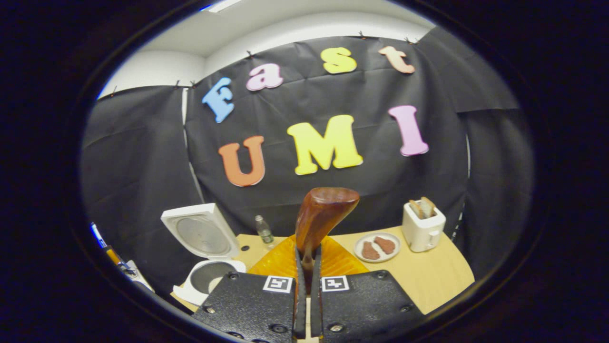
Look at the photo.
- estimated 3D distance, the point at (212, 249) to the point at (265, 187) (cm): 52.7
- distance the point at (257, 84) to the point at (346, 105) (cm): 58.0
- farther from lens, the point at (257, 84) or the point at (181, 215): point at (257, 84)
- closest between the point at (367, 235) and the point at (185, 159): point at (367, 235)
- farther item, the point at (212, 249) vs the point at (346, 105): point at (346, 105)
- the point at (265, 187) depth value (cm): 85.9
